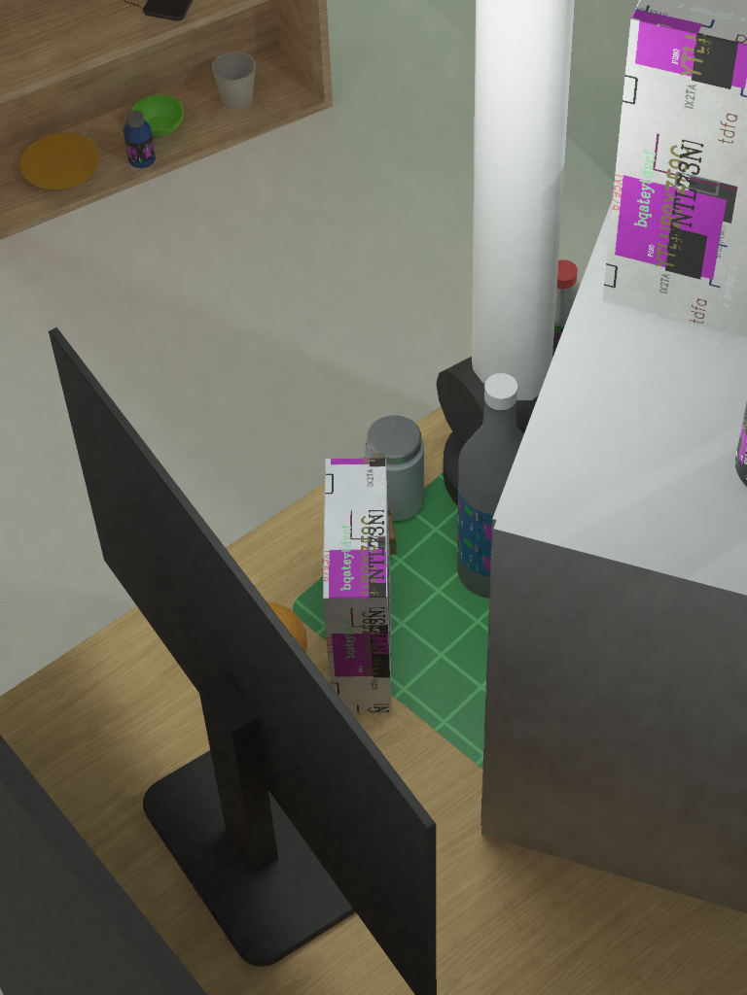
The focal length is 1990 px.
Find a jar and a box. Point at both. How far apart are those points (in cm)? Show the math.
Jar: at (401, 463), depth ≈ 202.2 cm
Box: at (358, 582), depth ≈ 181.0 cm
Offset across the image ≈ 12.0 cm
Depth offset = 202.2 - 181.0 = 21.2 cm
Distance = sqrt(offset across the image^2 + depth offset^2) = sqrt(12.0^2 + 21.2^2) = 24.4 cm
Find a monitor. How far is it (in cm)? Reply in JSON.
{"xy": [255, 730], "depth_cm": 166.5}
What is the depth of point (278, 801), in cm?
174.9
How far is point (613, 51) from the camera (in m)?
3.77
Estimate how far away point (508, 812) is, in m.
1.84
